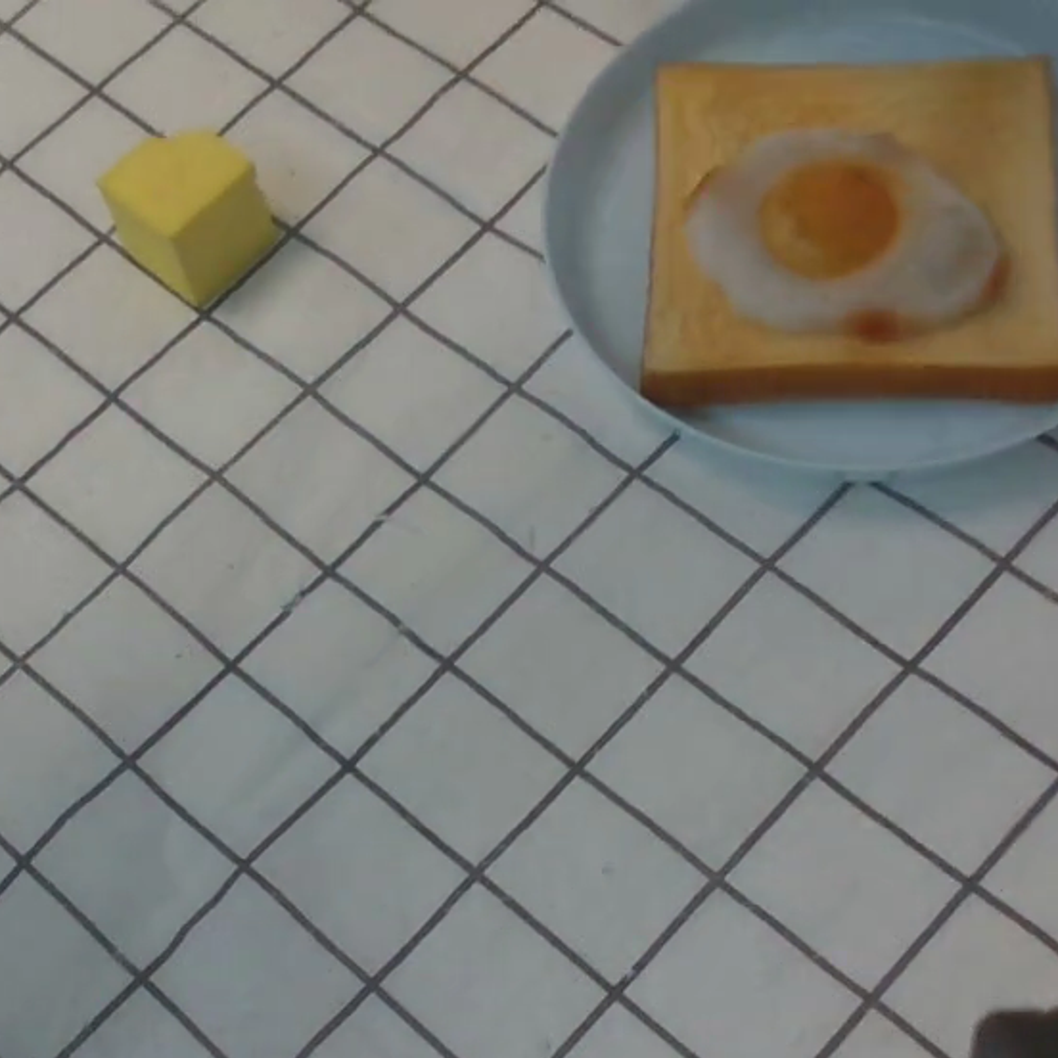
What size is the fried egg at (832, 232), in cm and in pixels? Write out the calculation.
Physical span: about 8.9 cm
Edge pixels: (687, 220), (1000, 246)
Span in pixels = sqrt((1000 - 687)^2 + (246 - 220)^2) = 314 px
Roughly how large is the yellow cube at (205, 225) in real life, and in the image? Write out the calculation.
Physical span: about 4.9 cm
Edge pixels: (137, 148), (244, 270)
Span in pixels = sqrt((244 - 137)^2 + (270 - 148)^2) = 162 px
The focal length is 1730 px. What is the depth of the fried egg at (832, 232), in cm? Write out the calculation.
Depth = focal length * physical span / span in pixels = 1730 * 8.9 / 314 = 49.0 cm
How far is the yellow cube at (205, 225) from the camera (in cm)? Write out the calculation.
Depth = focal length * physical span / span in pixels = 1730 * 4.9 / 162 = 52.3 cm
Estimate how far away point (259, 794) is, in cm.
48.9
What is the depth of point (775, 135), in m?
0.524
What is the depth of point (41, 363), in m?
0.569
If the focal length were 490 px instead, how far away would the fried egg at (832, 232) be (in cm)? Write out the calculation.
Depth = focal length * physical span / span in pixels = 490 * 8.9 / 314 = 13.9 cm
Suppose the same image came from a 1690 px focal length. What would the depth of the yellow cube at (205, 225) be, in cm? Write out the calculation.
Depth = focal length * physical span / span in pixels = 1690 * 4.9 / 162 = 51.1 cm
